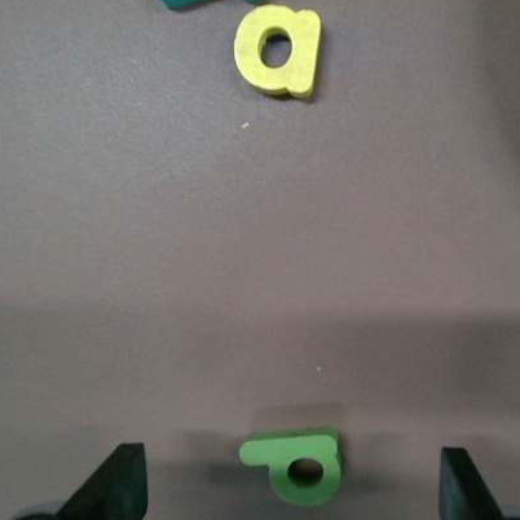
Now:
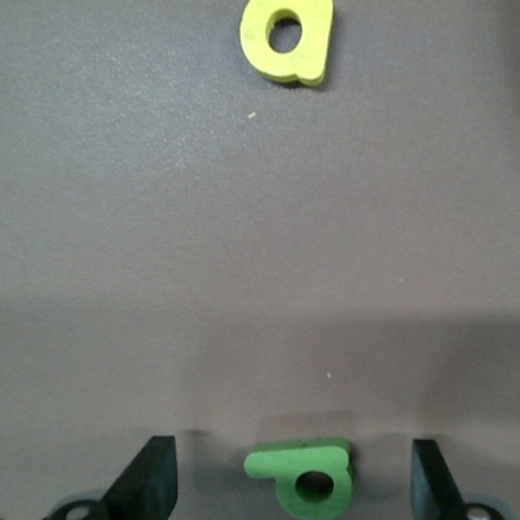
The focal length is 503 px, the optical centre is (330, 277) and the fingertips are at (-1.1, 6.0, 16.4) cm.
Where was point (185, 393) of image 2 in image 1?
[182, 387]
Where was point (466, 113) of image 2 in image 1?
[445, 123]
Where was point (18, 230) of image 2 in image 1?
[25, 233]
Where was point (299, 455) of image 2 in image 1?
[291, 444]
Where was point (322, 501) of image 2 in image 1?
[313, 486]
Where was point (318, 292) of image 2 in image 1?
[309, 291]
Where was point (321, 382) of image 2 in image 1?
[312, 375]
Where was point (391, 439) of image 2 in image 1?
[379, 428]
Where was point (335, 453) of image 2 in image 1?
[324, 441]
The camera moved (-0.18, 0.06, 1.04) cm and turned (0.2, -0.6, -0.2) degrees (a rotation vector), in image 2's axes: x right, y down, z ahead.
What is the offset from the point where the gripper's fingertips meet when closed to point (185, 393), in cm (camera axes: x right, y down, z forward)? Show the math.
In image 1: (182, 387)
Lens distortion: small
With the camera's turn undone = (182, 387) rotated by (-0.2, 0.6, 0.2) degrees = (187, 388)
Disparity in y = 388 - 393 = -5 px, too small to triangulate
Estimated depth ≈ 15.9 cm
Right of the camera = (x - centre x) · depth / focal length = (185 - 330) · 15.9 / 503 = -4.6 cm
Down from the camera = (y - centre y) · depth / focal length = (393 - 277) · 15.9 / 503 = 3.7 cm
Offset = (right, down, depth) - fingertips = (-4.6, 3.7, 15.9) - (-1.1, 6.0, 16.4) = (-3.5, -2.3, -0.5) cm
Is that point where the fingertips would close? no
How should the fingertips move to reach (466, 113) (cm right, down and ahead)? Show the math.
In image 1: (445, 123)
Lens distortion: small
With the camera's turn undone = (445, 123) rotated by (-0.2, 0.6, 0.2) degrees = (451, 125)
Disparity in x = 451 - 466 = -15 px
Pixels from centre = 451 - 330 = 121 px
Depth = (focal length · move right - pixels from centre · move ahead) / disparity = (503 · (-0.18) - 121 · 1.04) / (-15) = (-90.54 - 125.84) / (-15) = -216.38 / (-15) = 14.4 cm
Right of the camera = (x - centre x) · depth / focal length = (466 - 330) · 14.4 / 503 = 3.9 cm
Down from the camera = (y - centre y) · depth / focal length = (113 - 277) · 14.4 / 503 = -4.7 cm
Offset = (right, down, depth) - fingertips = (3.9, -4.7, 14.4) - (-1.1, 6.0, 16.4) = (5.0, -10.7, -2.0) cm
Is that point where the fingertips would close? no
